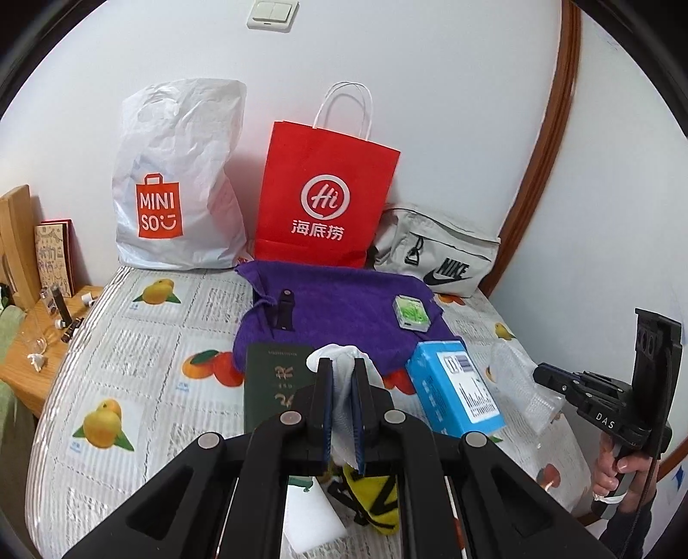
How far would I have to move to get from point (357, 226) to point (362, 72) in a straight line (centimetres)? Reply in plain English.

From point (357, 226) to point (362, 72) it is 34.4 centimetres.

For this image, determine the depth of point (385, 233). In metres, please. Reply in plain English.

The camera is separated from point (385, 233) by 0.553 metres.

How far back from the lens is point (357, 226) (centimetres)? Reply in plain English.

Point (357, 226) appears at a camera distance of 48.7 centimetres.

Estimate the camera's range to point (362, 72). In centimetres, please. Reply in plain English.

From the lens, point (362, 72) is about 39.6 centimetres away.

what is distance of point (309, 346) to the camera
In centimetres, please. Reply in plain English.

Looking through the camera, point (309, 346) is about 29.5 centimetres away.

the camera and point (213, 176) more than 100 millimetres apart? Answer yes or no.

Yes.

